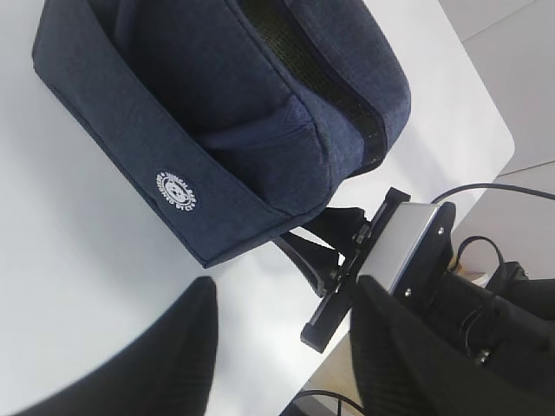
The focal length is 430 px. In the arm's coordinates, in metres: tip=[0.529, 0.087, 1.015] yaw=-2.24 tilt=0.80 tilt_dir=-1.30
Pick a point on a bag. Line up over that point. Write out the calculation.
Bag: at (217, 113)
Spot straight below the gripper: (109, 308)
Offset right in the picture ≈ 0.021 m
Offset up in the picture ≈ 0.112 m
Picture right, in the arm's axes = (cos(yaw), sin(yaw)) = (cos(-2.24), sin(-2.24)) = (-0.620, -0.784)
Picture up, in the arm's axes = (-sin(yaw), cos(yaw)) = (0.784, -0.620)
Move = offset right · picture right + offset up · picture up = 0.021 · (-0.620, -0.784) + 0.112 · (0.784, -0.620) = (0.075, -0.086) m
Target = tip + move = (0.529, 0.087) + (0.075, -0.086) = (0.604, 0.001) m
Length of the move = √(0.075² + (-0.086)²) = 0.114 m
Already lined up (within 0.02 m)? 0.114 ≥ 0.02, so no
